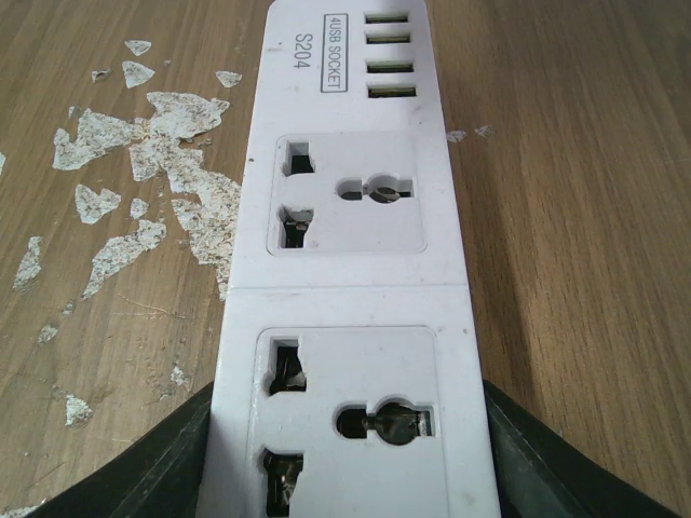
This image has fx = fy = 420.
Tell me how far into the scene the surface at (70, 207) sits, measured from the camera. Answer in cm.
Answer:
13.6 centimeters
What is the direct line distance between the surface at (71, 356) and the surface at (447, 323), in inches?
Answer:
3.9 inches
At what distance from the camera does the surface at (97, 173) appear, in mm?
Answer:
142 millimeters
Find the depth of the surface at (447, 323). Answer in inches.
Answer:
3.1 inches
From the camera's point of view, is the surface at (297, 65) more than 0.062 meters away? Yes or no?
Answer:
yes
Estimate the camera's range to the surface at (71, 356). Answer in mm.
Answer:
112 millimeters
